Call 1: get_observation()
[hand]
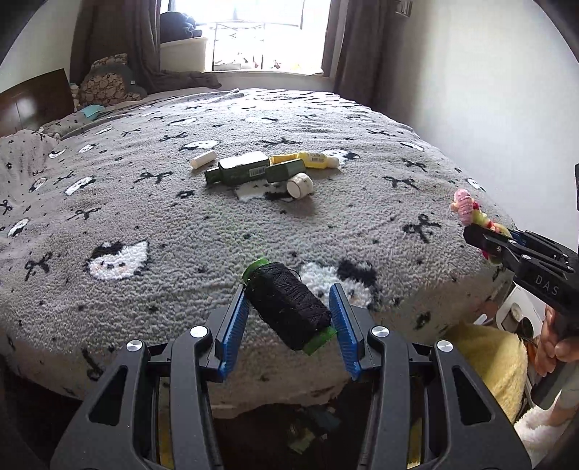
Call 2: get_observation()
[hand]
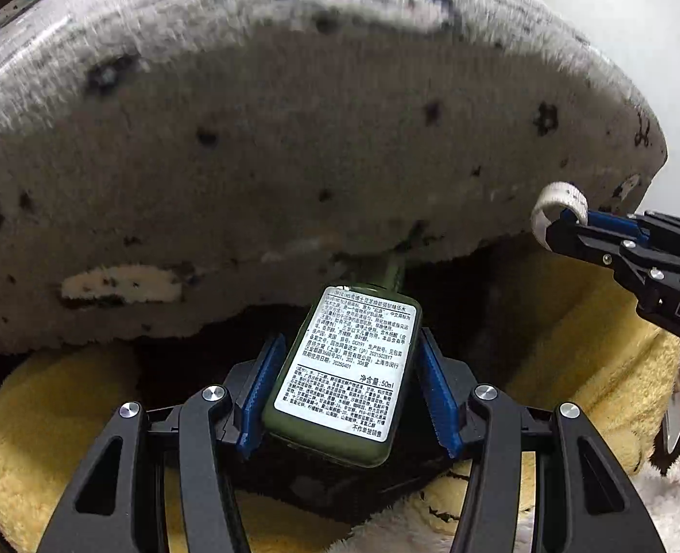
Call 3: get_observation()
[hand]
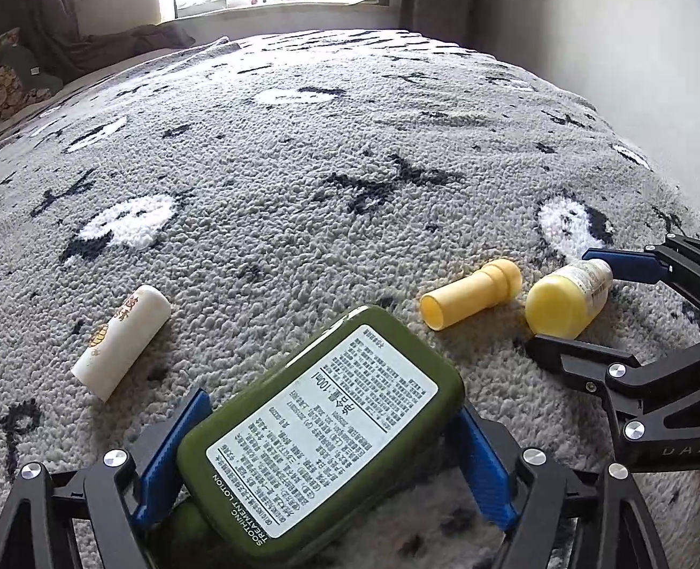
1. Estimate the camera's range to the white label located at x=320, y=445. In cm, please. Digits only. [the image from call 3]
7.6
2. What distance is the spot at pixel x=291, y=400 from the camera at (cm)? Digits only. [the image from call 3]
8.4
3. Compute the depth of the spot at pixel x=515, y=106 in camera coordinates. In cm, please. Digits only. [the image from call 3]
36.5
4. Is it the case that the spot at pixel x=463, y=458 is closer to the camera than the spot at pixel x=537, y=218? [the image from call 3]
Yes
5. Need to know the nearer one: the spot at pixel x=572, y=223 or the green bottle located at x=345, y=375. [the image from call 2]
green bottle located at x=345, y=375
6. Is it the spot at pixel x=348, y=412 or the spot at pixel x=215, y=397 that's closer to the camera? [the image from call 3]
spot at pixel x=348, y=412
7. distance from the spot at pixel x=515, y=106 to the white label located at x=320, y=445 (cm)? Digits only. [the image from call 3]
47.2
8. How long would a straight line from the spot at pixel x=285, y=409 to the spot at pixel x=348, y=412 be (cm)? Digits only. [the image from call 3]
1.7
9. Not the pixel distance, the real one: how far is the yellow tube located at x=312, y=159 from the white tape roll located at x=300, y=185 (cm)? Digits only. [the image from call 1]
10.6
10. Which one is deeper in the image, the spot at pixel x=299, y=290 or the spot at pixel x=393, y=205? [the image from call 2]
spot at pixel x=299, y=290
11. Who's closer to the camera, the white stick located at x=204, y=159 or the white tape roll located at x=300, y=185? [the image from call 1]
white tape roll
